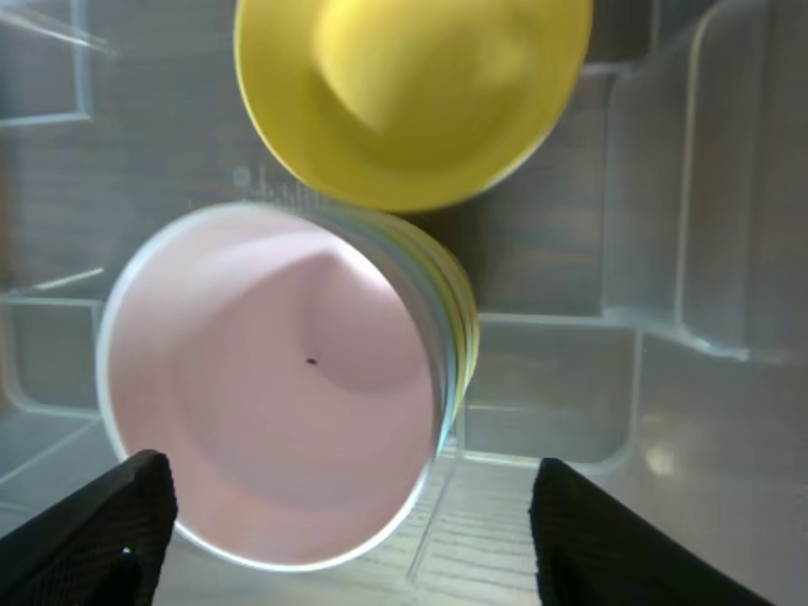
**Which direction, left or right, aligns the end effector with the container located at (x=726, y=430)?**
Right.

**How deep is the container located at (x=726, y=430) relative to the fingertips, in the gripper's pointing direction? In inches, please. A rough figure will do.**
About 4 inches.

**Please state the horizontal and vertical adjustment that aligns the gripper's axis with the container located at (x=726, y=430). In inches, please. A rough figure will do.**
Right by 6 inches, down by 3 inches.

